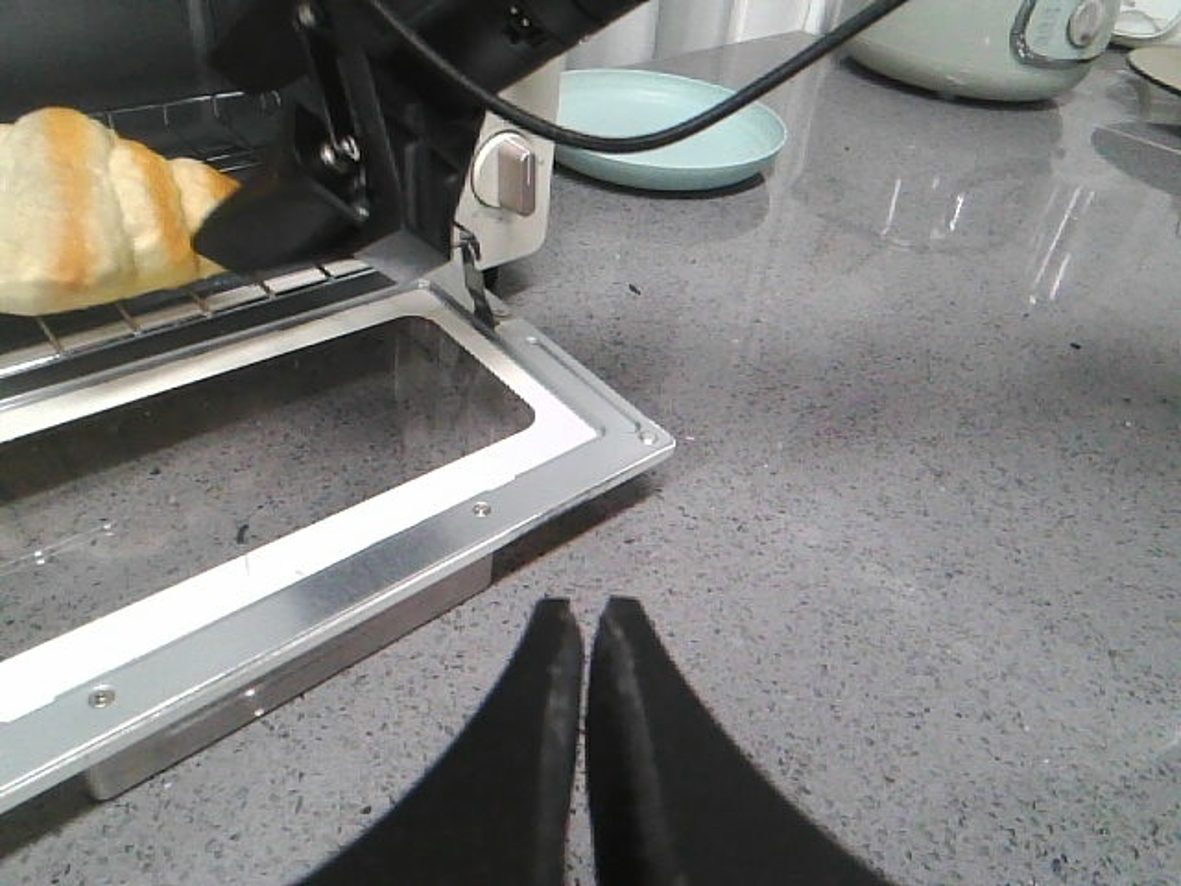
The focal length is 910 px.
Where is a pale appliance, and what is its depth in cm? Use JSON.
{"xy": [960, 41], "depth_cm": 77.8}
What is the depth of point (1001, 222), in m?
0.62
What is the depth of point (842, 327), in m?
0.49
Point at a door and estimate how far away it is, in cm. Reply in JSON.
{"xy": [369, 536], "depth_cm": 29.1}
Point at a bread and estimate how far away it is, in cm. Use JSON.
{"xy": [83, 202], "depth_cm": 28.0}
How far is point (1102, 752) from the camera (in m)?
0.29
